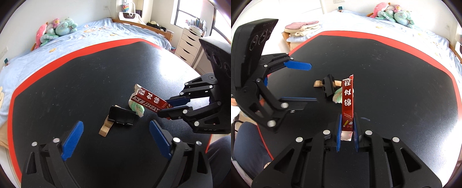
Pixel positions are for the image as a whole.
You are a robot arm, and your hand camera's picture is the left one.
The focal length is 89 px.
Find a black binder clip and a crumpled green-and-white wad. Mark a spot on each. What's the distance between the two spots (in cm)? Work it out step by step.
Black binder clip: at (122, 115), depth ≈ 13.5 cm
Crumpled green-and-white wad: at (137, 108), depth ≈ 14.4 cm
Offset across the image ≈ 2.8 cm
Depth offset = 14.4 − 13.5 = 0.9 cm
Straight-line distance = √(offset across the image² + depth offset²) = √(2.8² + 0.9²) = 2.9 cm
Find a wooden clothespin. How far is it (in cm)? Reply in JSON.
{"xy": [106, 128], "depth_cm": 13.2}
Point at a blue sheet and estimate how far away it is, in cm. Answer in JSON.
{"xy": [86, 33], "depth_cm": 70.0}
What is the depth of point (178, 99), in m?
0.124
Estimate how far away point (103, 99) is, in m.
0.172
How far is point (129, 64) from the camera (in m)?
0.244
